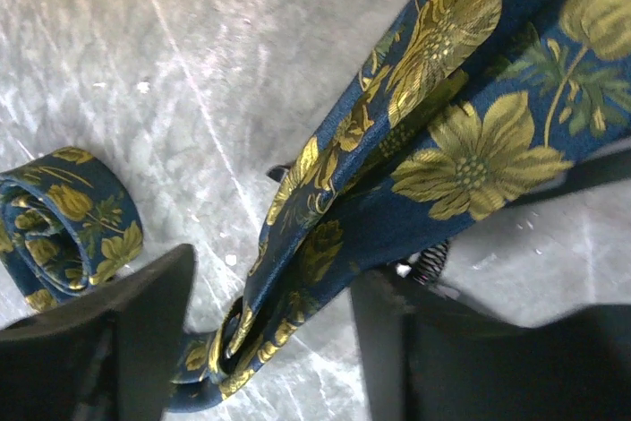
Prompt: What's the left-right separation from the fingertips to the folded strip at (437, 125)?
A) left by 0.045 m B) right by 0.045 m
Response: B) right by 0.045 m

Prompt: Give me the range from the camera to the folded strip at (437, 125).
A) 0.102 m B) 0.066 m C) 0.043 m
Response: A) 0.102 m

